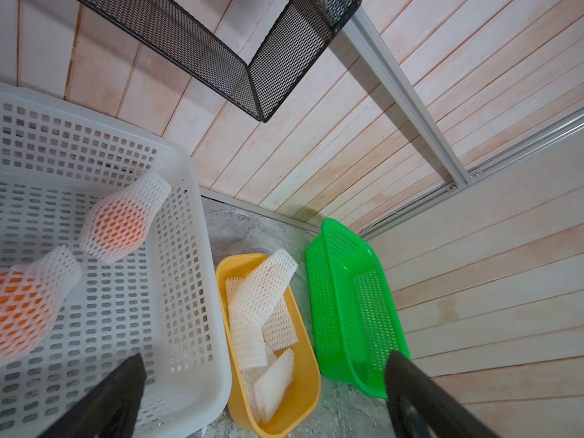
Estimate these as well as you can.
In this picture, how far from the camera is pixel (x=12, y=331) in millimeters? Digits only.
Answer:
177
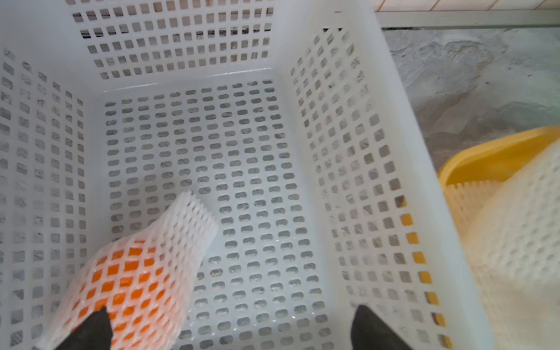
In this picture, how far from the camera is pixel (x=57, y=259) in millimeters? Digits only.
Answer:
182
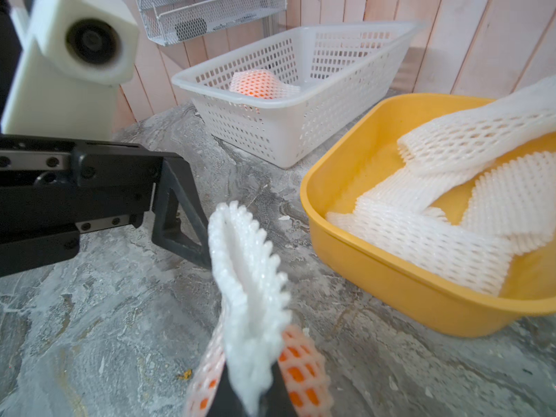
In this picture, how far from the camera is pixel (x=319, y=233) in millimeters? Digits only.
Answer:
185
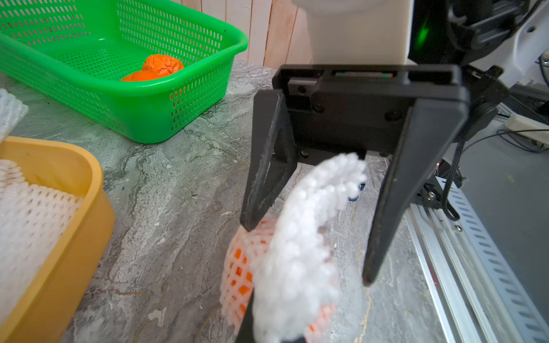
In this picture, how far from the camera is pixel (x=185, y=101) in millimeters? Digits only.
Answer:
253
